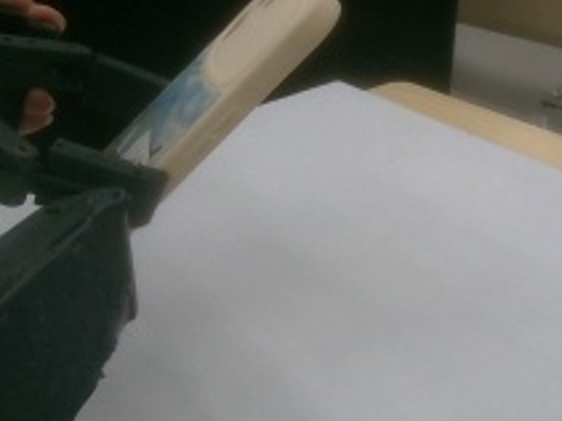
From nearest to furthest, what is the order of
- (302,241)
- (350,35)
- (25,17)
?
(25,17), (302,241), (350,35)

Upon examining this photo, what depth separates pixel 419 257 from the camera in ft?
1.229

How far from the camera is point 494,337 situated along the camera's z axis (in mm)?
308

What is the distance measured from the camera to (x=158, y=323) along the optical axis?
0.349 m

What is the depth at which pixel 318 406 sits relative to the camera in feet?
0.940

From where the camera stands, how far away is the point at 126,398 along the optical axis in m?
0.306

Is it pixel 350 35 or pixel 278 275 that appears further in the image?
pixel 350 35

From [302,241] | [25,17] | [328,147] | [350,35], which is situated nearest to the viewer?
[25,17]

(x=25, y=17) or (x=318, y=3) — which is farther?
(x=25, y=17)

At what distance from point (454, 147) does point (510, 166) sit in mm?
56

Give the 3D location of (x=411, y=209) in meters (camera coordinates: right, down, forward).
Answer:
(0.097, -0.001, 0.422)

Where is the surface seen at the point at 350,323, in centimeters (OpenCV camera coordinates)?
(4.0, 6.4, 33.1)

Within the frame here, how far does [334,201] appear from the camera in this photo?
44.1cm

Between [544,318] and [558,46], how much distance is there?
1666 mm

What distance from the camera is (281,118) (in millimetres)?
579

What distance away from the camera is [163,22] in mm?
1116

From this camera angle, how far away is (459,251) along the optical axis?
37.4cm

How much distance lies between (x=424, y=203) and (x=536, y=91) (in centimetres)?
205.8

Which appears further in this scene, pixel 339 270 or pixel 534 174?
pixel 534 174

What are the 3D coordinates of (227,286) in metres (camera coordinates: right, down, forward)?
(-0.032, 0.046, 0.370)

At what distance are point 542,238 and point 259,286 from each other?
0.191 m

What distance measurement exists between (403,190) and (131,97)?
0.771ft

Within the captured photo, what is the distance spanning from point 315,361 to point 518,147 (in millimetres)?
329
